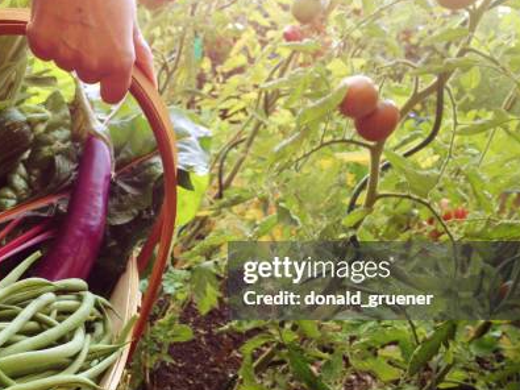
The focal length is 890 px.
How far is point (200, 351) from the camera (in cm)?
118.4
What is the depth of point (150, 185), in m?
0.968
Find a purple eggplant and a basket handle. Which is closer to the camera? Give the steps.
Purple eggplant: at (82, 216), depth ≈ 90.1 cm
Basket handle: at (19, 27), depth ≈ 72.0 cm
Comparison: 72.0 < 90.1
Closer to the camera: basket handle
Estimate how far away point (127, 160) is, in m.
1.011
